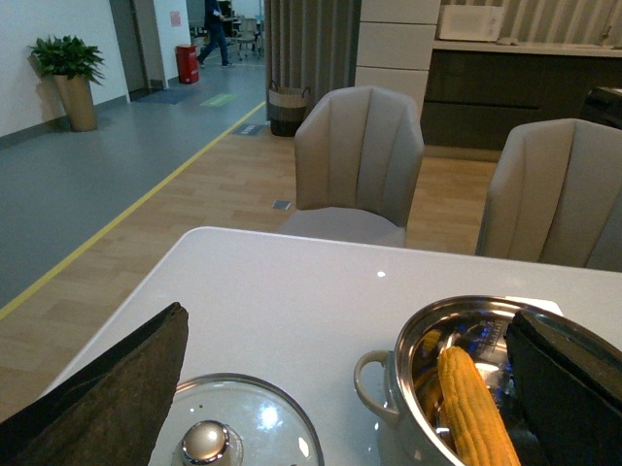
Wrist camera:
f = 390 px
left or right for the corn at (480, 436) Looks like right.
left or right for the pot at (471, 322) Looks like right.
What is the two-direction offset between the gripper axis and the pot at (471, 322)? In the gripper's own frame, pointing the fingers straight at the pot at (471, 322) calls for a shift of 0.175 metres right and 0.233 metres down.
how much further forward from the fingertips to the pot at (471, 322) Estimated 0.256 metres.
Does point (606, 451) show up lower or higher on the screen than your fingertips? In the image, point (606, 451) appears lower than the fingertips.
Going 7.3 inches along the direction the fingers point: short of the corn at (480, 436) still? No
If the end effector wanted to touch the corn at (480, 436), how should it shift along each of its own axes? Shift 0.132 metres right, 0.231 metres down and 0.116 metres forward.
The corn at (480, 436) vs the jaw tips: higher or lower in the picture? The corn at (480, 436) is lower in the picture.
